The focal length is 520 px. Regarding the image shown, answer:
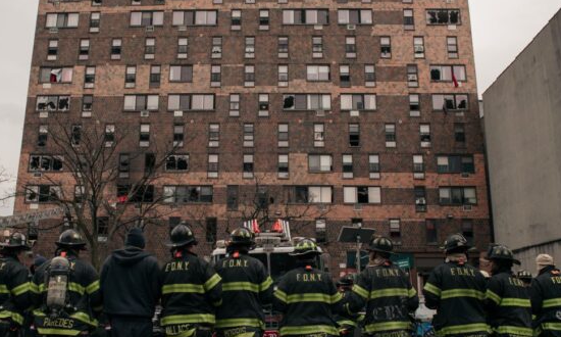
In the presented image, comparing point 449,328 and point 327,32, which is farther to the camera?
point 327,32

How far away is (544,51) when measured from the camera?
1376 inches

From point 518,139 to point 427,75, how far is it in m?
9.46

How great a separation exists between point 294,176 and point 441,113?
1343cm

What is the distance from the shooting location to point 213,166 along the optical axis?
42172 mm

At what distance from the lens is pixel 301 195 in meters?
41.6

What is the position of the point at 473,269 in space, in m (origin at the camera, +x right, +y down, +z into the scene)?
(2.65, 1.38, 7.25)

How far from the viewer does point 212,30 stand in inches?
1775

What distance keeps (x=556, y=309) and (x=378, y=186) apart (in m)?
34.5

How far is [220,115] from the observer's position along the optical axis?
43.2 metres

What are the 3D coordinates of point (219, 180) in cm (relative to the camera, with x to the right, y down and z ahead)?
(-490, 95, 4173)

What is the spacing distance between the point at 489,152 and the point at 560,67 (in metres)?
11.7

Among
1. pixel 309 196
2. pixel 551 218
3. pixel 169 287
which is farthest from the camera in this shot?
pixel 309 196

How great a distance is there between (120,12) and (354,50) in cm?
2065

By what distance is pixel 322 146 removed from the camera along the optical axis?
43.0m

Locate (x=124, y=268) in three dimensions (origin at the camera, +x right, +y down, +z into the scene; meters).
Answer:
(-2.08, 1.33, 6.80)

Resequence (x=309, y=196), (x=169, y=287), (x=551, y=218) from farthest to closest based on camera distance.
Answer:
1. (x=309, y=196)
2. (x=551, y=218)
3. (x=169, y=287)

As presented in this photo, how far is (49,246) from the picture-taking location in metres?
40.6

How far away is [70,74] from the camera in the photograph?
144 feet

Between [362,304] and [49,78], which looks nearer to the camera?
[362,304]

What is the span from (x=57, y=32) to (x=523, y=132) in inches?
1521

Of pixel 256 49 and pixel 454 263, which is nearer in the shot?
pixel 454 263

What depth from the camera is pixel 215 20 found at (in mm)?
45404
